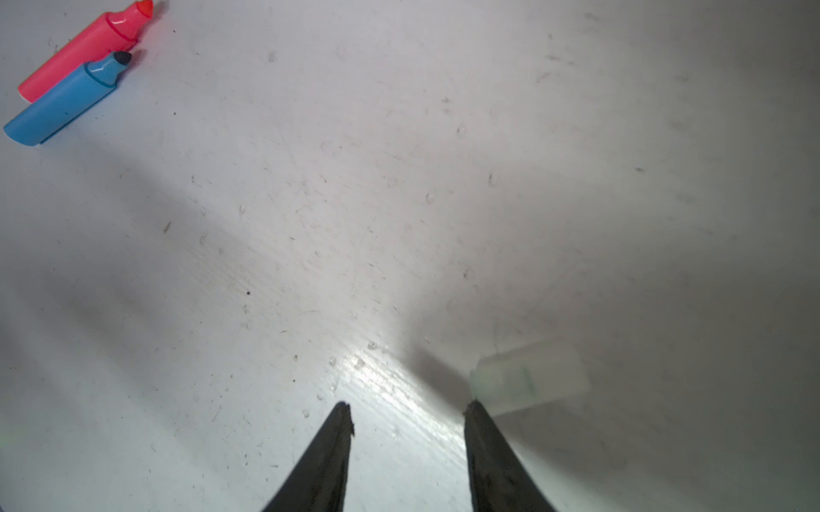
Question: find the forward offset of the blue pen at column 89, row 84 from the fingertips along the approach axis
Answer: Approximately 128 millimeters.

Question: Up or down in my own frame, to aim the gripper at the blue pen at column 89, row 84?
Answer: Up.

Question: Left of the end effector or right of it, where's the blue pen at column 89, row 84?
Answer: Left.

